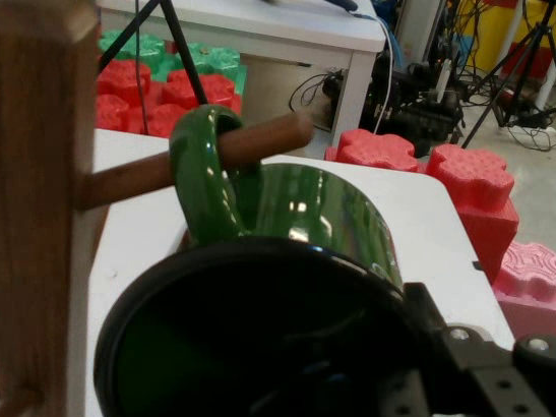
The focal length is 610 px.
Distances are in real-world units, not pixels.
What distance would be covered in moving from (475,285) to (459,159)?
400 mm

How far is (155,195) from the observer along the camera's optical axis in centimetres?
68.6

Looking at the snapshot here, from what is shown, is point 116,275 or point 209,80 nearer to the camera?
point 116,275

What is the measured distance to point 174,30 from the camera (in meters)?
0.923

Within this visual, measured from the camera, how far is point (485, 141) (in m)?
2.521

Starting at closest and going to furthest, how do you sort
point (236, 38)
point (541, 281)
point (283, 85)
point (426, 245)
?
point (426, 245) < point (541, 281) < point (236, 38) < point (283, 85)

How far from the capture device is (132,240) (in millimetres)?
611

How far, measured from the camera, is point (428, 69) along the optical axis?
7.306 feet

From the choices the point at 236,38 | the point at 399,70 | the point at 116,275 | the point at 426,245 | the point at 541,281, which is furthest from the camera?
the point at 399,70

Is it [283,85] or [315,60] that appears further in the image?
[283,85]

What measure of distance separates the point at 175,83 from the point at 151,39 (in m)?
0.251

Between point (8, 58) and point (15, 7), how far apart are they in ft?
0.040

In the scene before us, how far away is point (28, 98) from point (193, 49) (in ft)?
3.854

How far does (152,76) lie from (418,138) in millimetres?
1241

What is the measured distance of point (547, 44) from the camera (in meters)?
2.971

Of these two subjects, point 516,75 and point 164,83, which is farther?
point 516,75

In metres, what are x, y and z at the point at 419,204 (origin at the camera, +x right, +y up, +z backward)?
(0.173, 0.004, -0.752)

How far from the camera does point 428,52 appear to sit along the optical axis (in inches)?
90.05

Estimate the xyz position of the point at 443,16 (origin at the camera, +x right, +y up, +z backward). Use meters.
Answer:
(0.617, 0.714, -2.297)

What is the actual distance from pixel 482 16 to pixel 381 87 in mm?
1352

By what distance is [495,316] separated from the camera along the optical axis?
59.0 cm

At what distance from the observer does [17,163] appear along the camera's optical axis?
0.145 meters

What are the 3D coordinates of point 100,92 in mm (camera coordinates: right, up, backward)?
(-300, 197, -1051)
